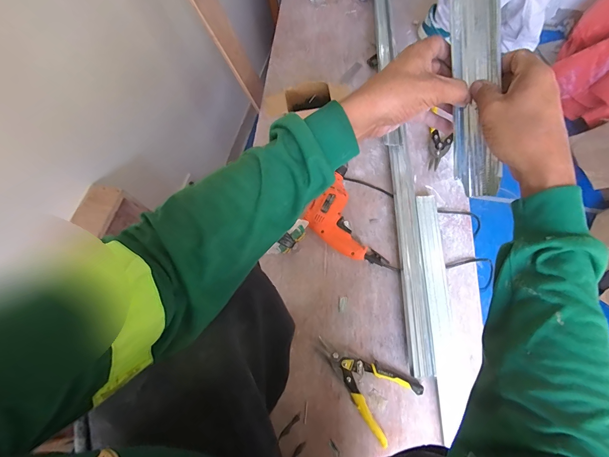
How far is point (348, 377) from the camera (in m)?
0.661
